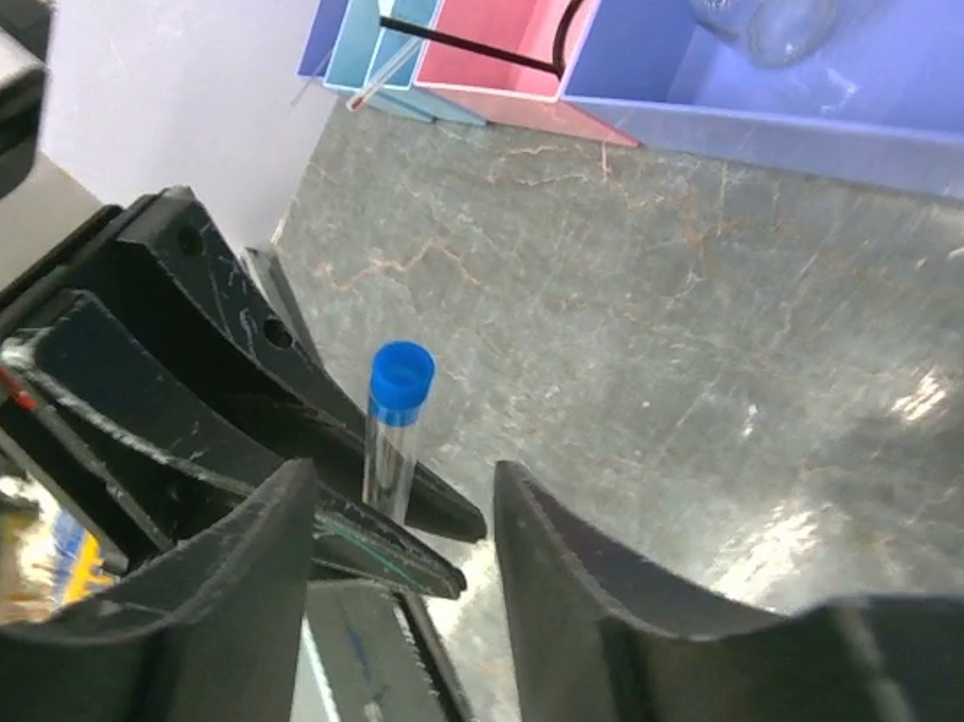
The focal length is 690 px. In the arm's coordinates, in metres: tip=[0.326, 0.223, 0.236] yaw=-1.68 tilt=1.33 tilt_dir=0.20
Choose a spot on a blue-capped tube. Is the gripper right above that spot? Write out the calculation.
Blue-capped tube: pixel (403, 371)
Where the gripper would land: (830, 534)
Offset right in the image ≈ 0.013 m (measured parallel to the ground, though from here the point appears left of the landing spot)
Offset up in the image ≈ 0.019 m
Image right, in the arm's axes = (cos(yaw), sin(yaw)) = (cos(-1.68), sin(-1.68)) = (-0.109, -0.994)
Image up, in the arm's axes = (-sin(yaw), cos(yaw)) = (0.994, -0.109)
Move = offset right · image right + offset up · image up = 0.013 · (-0.109, -0.994) + 0.019 · (0.994, -0.109) = (0.017, -0.015) m
New position = tip + move = (0.326, 0.223) + (0.017, -0.015) = (0.343, 0.208) m
Length of the move = √(0.017² + (-0.015)²) = 0.023 m
Lined up (within 0.02 m)? 0.023 ≥ 0.02, so no
